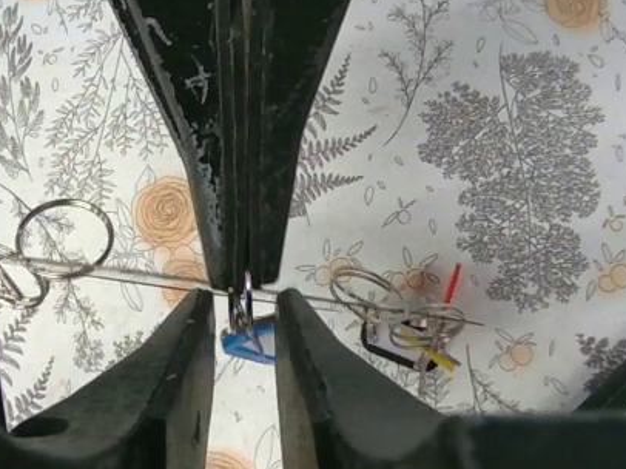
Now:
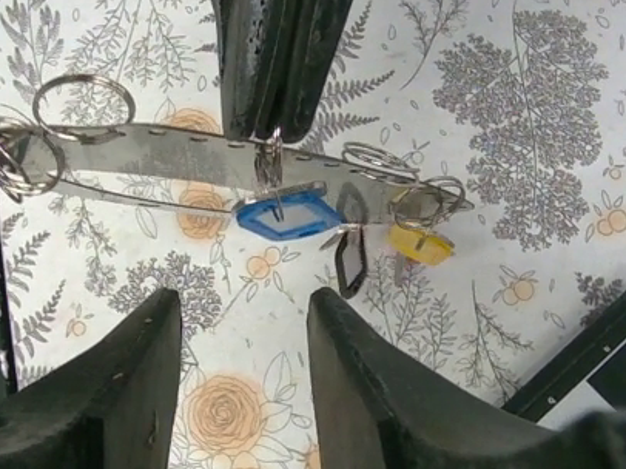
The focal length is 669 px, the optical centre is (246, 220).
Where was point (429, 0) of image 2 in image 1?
[410, 49]
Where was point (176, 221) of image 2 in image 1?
[161, 293]
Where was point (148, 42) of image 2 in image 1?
[127, 109]
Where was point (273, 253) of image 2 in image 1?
hidden
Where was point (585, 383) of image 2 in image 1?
hidden
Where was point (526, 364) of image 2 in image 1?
hidden
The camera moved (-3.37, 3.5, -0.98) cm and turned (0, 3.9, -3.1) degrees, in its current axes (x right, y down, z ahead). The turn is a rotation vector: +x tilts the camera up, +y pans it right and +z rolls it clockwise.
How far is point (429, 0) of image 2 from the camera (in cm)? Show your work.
Match in image 1: (410, 49)
Lens distortion: small
With the camera's turn undone = (410, 49) rotated by (0, -3.9, 3.1) degrees = (371, 59)
Disparity in y = 59 - 0 = 59 px
Pixels from centre = 59 - 220 = -161 px
Depth = (focal length * move down - pixels from centre * move ahead) / disparity = (669 * 3.5 - (-161) * (-0.98)) / 59 = (2341.5 - 157.78) / 59 = 2183.72 / 59 = 37.0 cm
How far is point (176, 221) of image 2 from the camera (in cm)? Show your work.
Match in image 1: (161, 293)
Lens distortion: small
With the camera's turn undone = (161, 293) rotated by (0, -3.9, 3.1) degrees = (110, 288)
Disparity in y = 288 - 221 = 67 px
Pixels from centre = 288 - 220 = 68 px
Depth = (focal length * move down - pixels from centre * move ahead) / disparity = (669 * 3.5 - 68 * (-0.98)) / 67 = (2341.5 - (-66.64)) / 67 = 2408.14 / 67 = 35.9 cm
